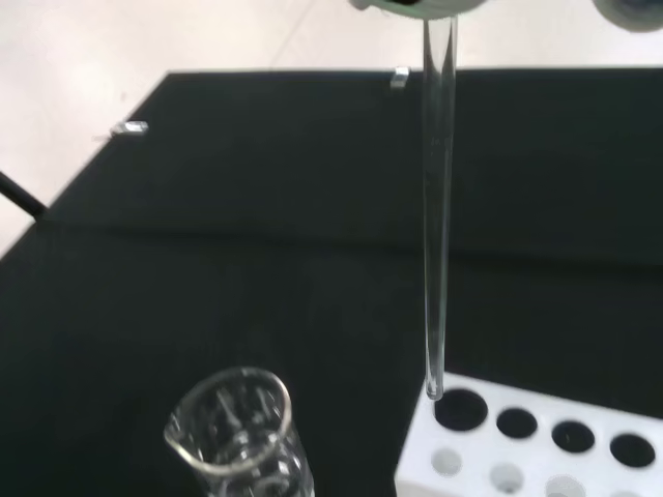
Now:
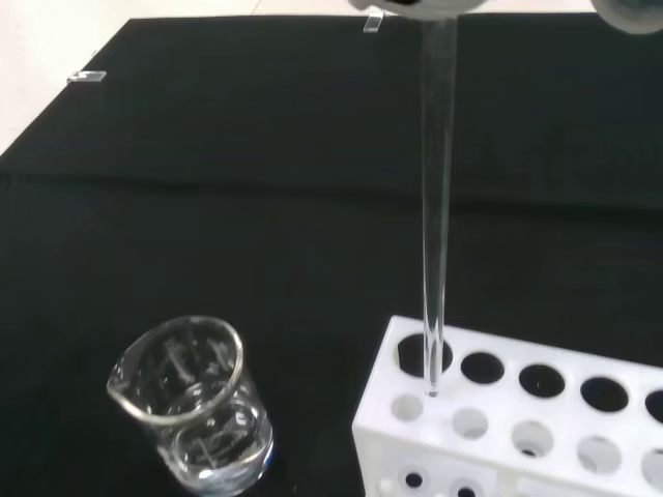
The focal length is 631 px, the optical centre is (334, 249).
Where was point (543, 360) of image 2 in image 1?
[573, 416]
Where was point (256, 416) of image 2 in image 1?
[299, 467]
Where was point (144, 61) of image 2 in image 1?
[183, 114]
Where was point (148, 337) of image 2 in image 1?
[202, 388]
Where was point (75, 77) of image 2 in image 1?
[118, 128]
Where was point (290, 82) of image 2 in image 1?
[322, 135]
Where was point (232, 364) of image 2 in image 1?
[279, 415]
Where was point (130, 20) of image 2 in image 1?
[168, 74]
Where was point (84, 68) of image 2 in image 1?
[127, 120]
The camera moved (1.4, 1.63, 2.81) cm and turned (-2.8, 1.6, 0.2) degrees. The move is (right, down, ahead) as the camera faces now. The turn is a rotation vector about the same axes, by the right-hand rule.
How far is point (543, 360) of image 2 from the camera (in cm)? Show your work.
Match in image 1: (573, 416)
Lens distortion: small
With the camera's turn undone = (573, 416) rotated by (2.8, -1.6, -0.2) degrees = (551, 381)
Disparity in y = 381 − 360 = 21 px
Pixels from centre = 381 − 249 = 132 px
Depth = (focal length × move down − pixels from centre × move ahead) / disparity = (631 × 1.63 − 132 × 2.81) / 21 = (1028.53 − 370.92) / 21 = 657.61 / 21 = 31.3 cm
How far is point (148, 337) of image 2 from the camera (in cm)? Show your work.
Match in image 1: (202, 388)
Lens distortion: small
With the camera's turn undone = (202, 388) rotated by (2.8, -1.6, -0.2) degrees = (185, 357)
Disparity in x = 185 − 148 = 37 px
Pixels from centre = 185 − 334 = -149 px
Depth = (focal length × move right − pixels from centre × move ahead) / disparity = (631 × 1.4 − (-149) × 2.81) / 37 = (883.4 − (-418.69)) / 37 = 1302.09 / 37 = 35.2 cm
